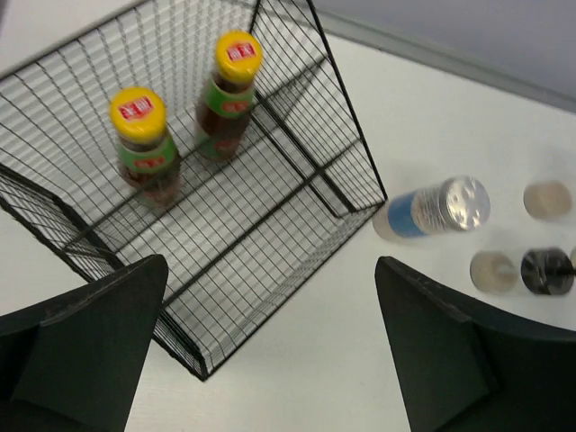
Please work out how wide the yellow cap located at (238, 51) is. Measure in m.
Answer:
0.030
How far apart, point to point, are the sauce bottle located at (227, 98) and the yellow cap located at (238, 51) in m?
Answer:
0.041
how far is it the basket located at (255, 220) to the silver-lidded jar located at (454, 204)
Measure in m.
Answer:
0.231
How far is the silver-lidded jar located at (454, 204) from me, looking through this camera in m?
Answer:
0.357
